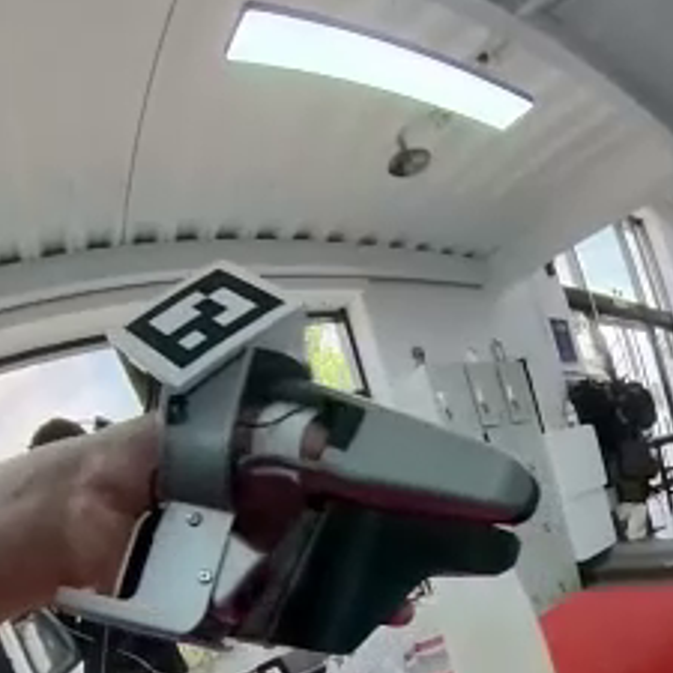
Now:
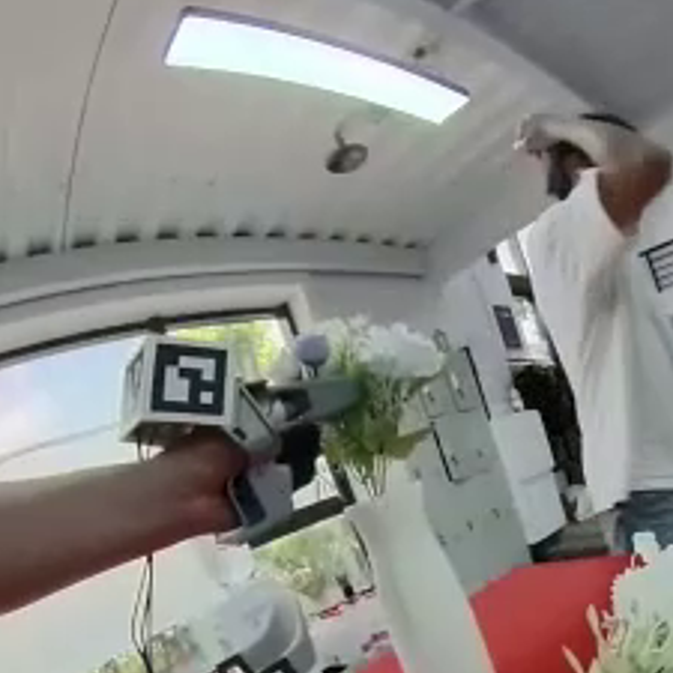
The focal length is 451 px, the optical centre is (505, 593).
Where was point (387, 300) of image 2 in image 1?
[445, 309]
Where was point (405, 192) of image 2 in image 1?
[465, 200]
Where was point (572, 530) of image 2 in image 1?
[622, 549]
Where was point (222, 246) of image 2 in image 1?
[282, 248]
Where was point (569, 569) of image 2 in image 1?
[640, 600]
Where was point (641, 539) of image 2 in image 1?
out of view
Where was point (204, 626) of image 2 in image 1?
hidden
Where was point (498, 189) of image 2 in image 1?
[558, 200]
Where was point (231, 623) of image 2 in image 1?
hidden
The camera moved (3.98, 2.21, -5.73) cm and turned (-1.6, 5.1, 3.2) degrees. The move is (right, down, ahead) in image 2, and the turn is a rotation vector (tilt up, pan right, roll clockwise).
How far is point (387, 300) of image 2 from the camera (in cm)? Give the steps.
Same point in image 1: (445, 309)
Lens distortion: too large to triangulate
Depth ≈ 308.7 cm
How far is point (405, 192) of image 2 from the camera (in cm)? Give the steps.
Same point in image 1: (465, 200)
Lens distortion: too large to triangulate
Depth ≈ 239.2 cm
